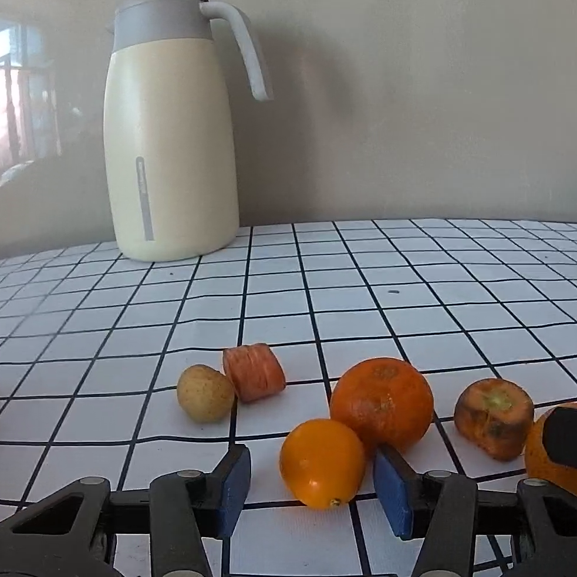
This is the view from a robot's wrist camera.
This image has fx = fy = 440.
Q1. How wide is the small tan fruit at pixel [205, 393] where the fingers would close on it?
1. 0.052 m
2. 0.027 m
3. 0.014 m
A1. 2

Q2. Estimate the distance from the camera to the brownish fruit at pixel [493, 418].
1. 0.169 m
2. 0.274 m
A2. 1

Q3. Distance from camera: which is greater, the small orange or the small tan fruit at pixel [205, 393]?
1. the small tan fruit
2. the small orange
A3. 1

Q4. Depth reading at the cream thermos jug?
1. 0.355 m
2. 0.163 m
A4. 1

